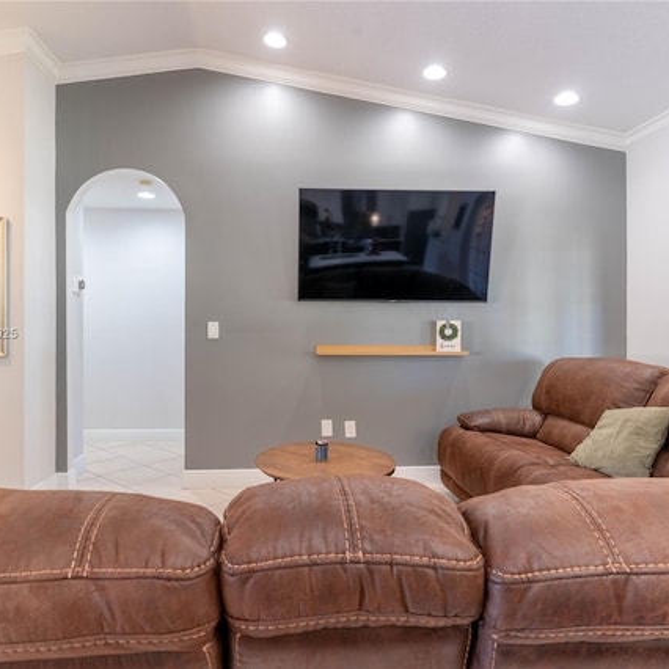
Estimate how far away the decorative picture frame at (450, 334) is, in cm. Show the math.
Opposite edges: (448, 319), (448, 353)
Real size ~ 25.7 cm
Size in pixels = 353 - 319 = 34 px
Focal length ~ 480 px
Depth = focal length * real size / size in pixels = 480 * 25.7 / 34 = 362.8 cm
